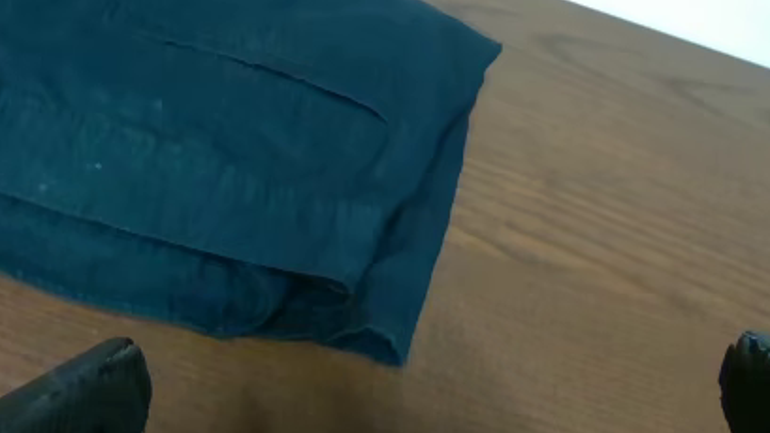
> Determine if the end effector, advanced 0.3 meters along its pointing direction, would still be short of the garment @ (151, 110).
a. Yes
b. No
b
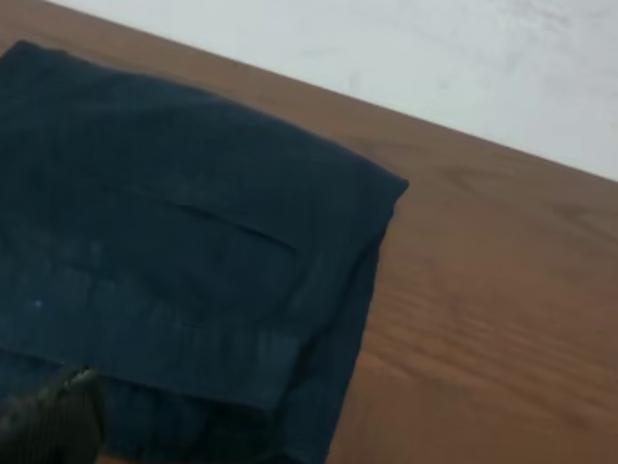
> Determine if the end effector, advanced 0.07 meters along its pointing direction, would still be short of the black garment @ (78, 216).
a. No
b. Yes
b
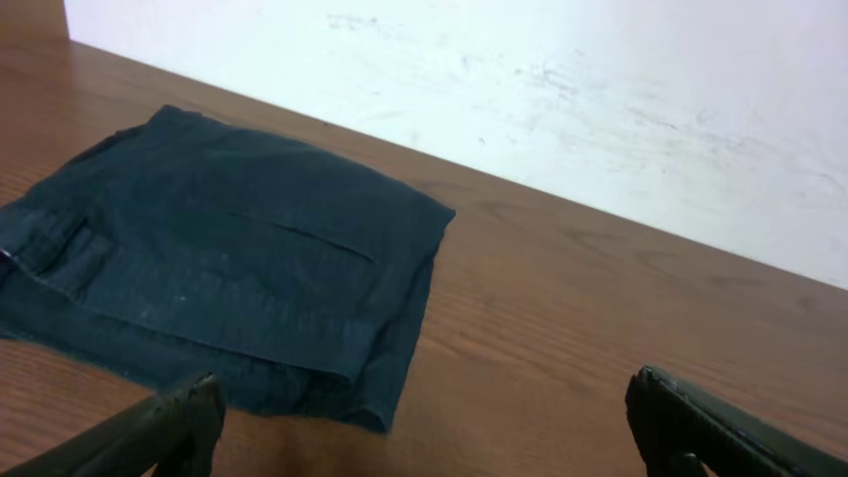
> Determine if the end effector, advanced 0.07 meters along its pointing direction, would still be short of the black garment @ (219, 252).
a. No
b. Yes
b
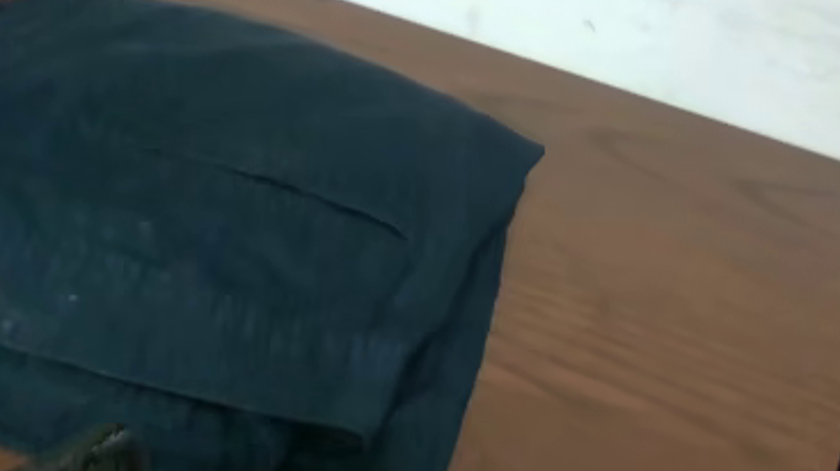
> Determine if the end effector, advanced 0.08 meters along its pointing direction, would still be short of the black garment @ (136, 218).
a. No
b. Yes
b
